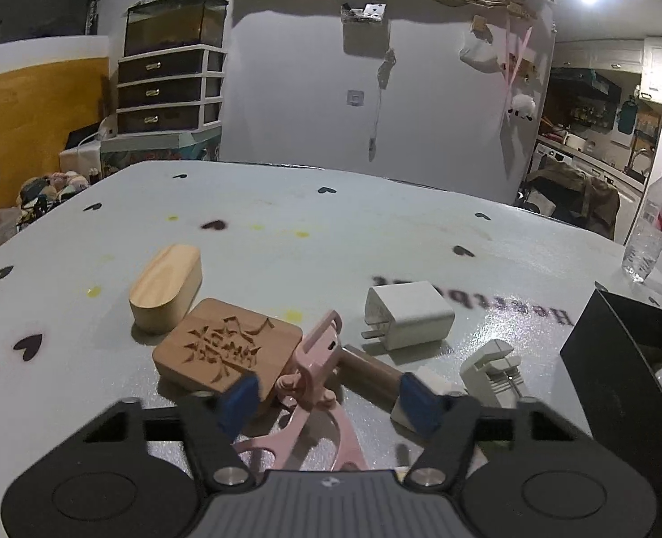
Input: Given the point at (559, 62) and the point at (525, 289), return the one closer to the camera. Reply in plain English.
Output: Comparing the point at (559, 62) and the point at (525, 289), the smaller distance from the camera belongs to the point at (525, 289).
Input: Depth reading at the point at (382, 65)? A rough figure will do. Reply in plain English.
Output: In this image, the depth of the point at (382, 65) is roughly 954 mm.
Input: What's the length of the vector from the point at (534, 380) to the point at (278, 142)? A rough figure will do. Reply in plain English.
Output: The point at (534, 380) and the point at (278, 142) sit about 1115 mm from each other.
